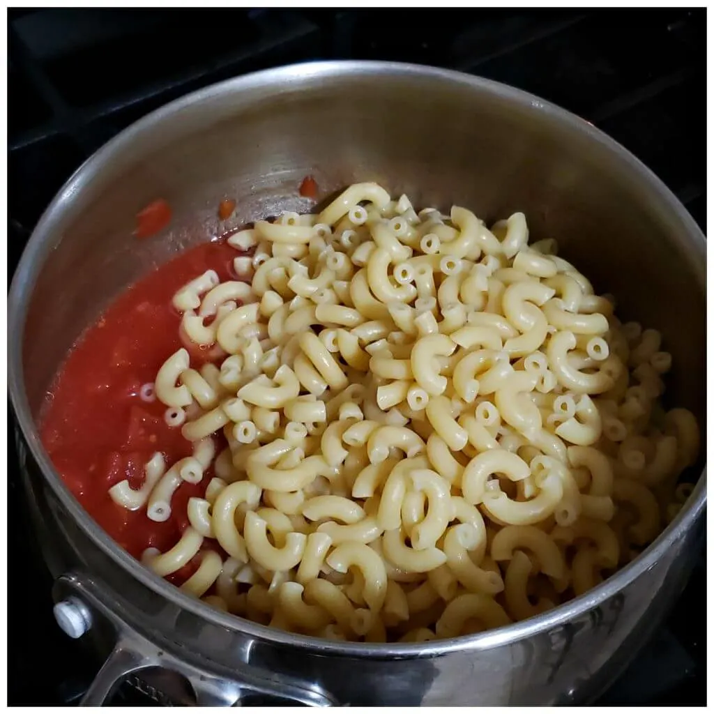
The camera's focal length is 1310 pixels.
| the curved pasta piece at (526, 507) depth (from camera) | 0.377 meters |
